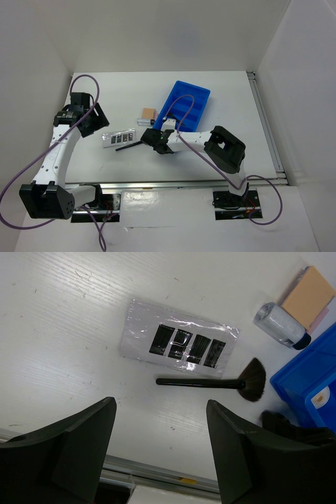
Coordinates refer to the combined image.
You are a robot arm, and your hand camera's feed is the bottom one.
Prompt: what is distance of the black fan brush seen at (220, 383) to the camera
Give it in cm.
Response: 33.7

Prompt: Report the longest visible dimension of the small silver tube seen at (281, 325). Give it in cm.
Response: 9.3

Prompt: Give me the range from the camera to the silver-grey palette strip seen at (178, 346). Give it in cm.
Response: 30.9

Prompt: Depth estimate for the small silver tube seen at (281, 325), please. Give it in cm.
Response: 29.5

